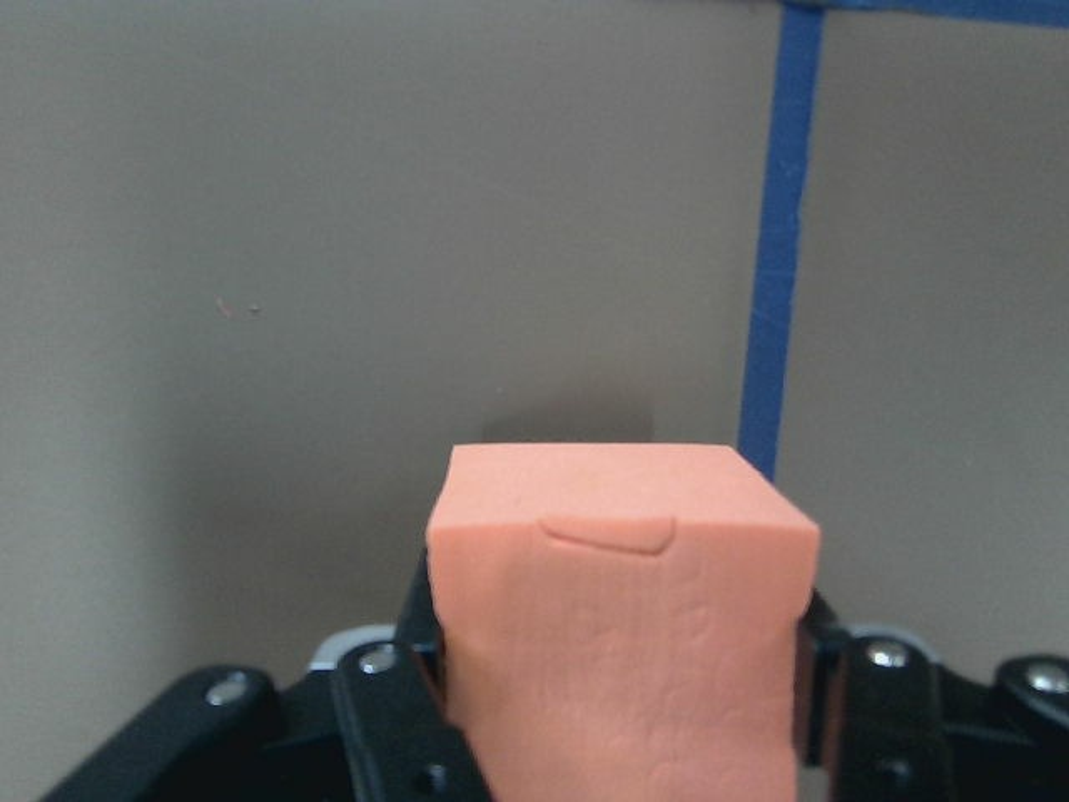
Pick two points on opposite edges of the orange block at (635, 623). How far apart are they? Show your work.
Real size: about 5.6 cm
Edge pixels: (441, 623), (795, 623)
Apparent size = 795 - 441 = 354 px
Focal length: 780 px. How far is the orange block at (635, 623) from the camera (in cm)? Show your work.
Distance from the camera = focal length * real size / apparent size = 780 * 5.6 / 354 = 12.3 cm
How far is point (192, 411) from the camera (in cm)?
18.7
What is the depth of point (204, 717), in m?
0.10
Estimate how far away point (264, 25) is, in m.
0.17
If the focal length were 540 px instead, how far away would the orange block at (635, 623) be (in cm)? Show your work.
Distance from the camera = focal length * real size / apparent size = 540 * 5.6 / 354 = 8.5 cm
